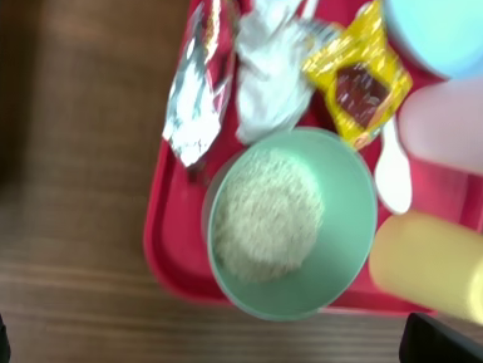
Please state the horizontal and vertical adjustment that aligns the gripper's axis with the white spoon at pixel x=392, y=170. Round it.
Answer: It's 14 cm right and 5 cm down.
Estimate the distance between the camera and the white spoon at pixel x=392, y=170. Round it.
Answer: 32 cm from the camera.
